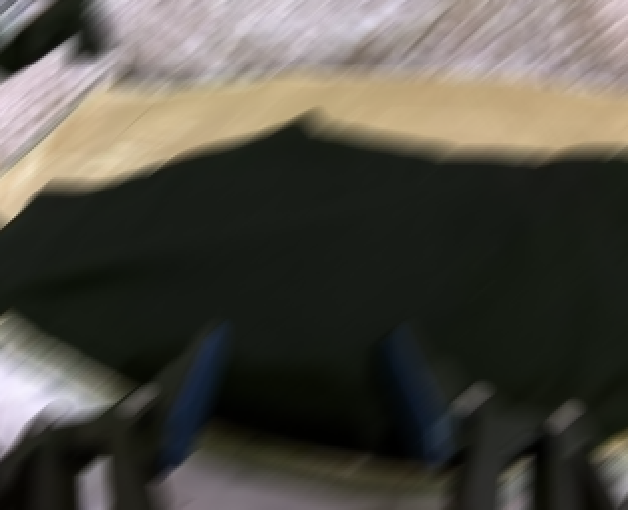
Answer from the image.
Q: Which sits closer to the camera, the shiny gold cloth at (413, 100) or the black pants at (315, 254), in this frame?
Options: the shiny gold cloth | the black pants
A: the black pants
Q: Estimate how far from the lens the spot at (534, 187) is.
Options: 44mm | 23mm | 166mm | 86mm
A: 166mm
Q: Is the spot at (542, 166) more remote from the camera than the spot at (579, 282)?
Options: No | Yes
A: Yes
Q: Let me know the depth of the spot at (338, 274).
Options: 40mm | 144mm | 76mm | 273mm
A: 144mm
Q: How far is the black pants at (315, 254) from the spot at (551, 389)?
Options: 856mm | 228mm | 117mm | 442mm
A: 117mm
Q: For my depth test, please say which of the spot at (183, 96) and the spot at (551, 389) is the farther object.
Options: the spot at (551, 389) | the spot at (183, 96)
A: the spot at (183, 96)
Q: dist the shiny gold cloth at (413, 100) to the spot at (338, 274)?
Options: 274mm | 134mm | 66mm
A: 274mm
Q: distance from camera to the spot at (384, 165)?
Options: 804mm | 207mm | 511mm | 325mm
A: 207mm
